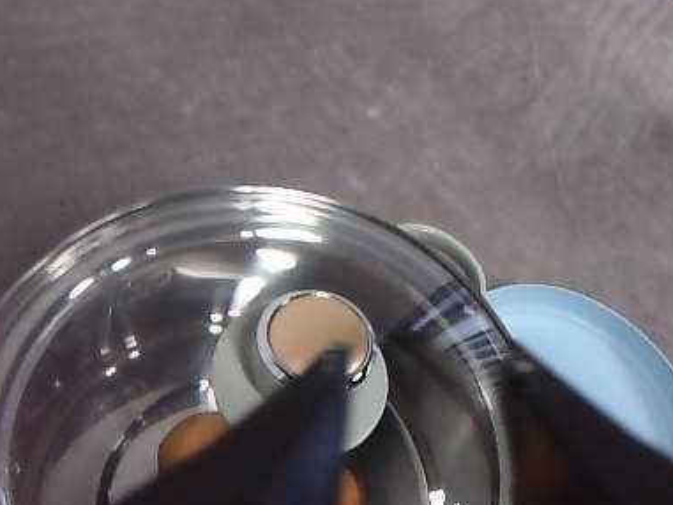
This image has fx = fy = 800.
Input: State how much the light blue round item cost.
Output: I can't tell its price from the photo.
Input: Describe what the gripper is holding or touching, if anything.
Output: A dark finger overlaps the round tan-topped piece in view, but it isn't clear whether the gripper is touching it.
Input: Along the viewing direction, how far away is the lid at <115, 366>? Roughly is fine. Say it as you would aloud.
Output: Three hundred eighty-three millimetres.
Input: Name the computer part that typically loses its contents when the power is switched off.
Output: RAM
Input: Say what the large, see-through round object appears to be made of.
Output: Clear glass
